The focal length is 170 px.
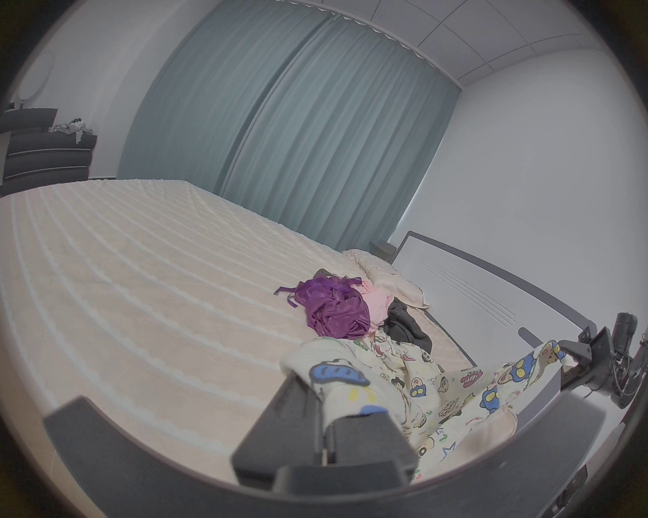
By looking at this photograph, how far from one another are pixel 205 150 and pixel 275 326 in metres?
1.803

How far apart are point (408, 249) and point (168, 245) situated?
1.539 m

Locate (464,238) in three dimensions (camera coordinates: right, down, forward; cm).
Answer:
(89.8, -12.7, 92.1)

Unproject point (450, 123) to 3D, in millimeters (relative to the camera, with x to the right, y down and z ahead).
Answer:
(1427, -1518, 1379)

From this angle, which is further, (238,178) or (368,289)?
(238,178)

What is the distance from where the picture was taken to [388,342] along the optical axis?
1.550 ft

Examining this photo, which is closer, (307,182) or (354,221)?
(307,182)

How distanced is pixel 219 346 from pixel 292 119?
5.803ft

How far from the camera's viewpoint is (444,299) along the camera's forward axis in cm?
88.7

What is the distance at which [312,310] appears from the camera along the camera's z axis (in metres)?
0.427

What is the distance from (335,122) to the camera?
1.357 m

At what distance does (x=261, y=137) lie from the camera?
133.9cm

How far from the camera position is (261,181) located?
1.473m

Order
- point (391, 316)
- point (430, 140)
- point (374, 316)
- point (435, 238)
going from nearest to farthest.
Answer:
point (374, 316), point (391, 316), point (435, 238), point (430, 140)

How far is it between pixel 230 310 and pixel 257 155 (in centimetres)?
153.6

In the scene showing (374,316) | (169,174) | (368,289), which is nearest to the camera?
(374,316)

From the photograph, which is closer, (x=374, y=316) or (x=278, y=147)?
(x=374, y=316)

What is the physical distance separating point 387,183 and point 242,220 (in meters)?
1.419

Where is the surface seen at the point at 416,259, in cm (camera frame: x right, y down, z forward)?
(72.5, 0.4, 125.9)

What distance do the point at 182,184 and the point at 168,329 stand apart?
50.82 inches

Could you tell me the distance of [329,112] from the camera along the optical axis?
1318mm

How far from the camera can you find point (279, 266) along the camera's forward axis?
65.9cm

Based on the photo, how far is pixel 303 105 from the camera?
127.7 centimetres
